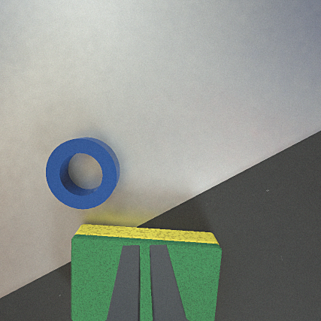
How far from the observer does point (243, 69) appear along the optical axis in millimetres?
190

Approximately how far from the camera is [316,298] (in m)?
0.219

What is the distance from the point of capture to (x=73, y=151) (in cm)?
17.4

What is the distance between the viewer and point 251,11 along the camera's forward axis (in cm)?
18.4

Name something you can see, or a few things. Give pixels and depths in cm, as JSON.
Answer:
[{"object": "sponge", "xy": [103, 263], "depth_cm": 18.0}]

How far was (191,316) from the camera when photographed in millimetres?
188

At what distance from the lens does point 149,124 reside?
193 mm

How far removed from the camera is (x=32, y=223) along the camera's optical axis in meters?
0.201

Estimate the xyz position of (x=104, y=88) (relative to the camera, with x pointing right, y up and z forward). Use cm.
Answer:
(-4.4, 5.5, 18.7)

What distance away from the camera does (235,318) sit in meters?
0.219
